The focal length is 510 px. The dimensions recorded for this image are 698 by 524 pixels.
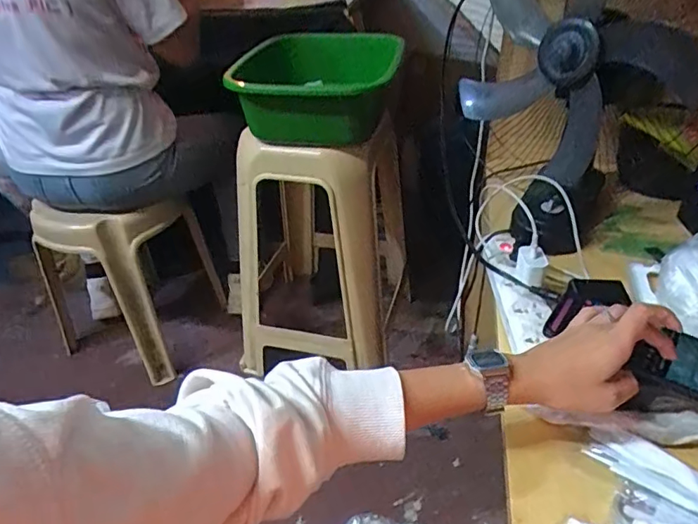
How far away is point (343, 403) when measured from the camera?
379 mm

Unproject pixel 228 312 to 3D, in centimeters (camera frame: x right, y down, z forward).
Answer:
(-33.9, 14.1, 142.9)

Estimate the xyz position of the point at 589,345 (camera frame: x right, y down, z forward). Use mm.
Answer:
(197, 68, 417)

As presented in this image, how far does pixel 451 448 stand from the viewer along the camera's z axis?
3.577 feet

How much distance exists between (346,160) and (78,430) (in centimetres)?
76.5

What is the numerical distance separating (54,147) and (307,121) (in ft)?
1.573

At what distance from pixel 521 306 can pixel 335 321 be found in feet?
3.200

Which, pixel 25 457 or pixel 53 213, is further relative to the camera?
pixel 53 213

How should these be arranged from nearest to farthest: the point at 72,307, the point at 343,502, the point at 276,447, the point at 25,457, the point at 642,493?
the point at 25,457
the point at 276,447
the point at 642,493
the point at 343,502
the point at 72,307

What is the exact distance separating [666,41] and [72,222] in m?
1.101

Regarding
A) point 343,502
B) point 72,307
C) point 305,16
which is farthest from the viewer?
point 72,307

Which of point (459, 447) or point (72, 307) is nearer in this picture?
point (459, 447)

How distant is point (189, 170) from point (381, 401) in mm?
817

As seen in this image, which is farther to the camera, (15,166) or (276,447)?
(15,166)

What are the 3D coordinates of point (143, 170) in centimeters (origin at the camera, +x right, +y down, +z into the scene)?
(-41.5, -18.5, 102.5)

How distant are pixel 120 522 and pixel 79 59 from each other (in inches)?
31.82

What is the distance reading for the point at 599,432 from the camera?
0.468 meters

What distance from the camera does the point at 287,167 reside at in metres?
0.939

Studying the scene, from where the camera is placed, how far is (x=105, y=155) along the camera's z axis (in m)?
0.987

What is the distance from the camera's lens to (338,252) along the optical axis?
101.1 cm

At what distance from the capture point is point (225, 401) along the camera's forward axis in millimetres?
338

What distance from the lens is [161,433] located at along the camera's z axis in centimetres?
27.7

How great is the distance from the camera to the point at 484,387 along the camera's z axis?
40.5cm
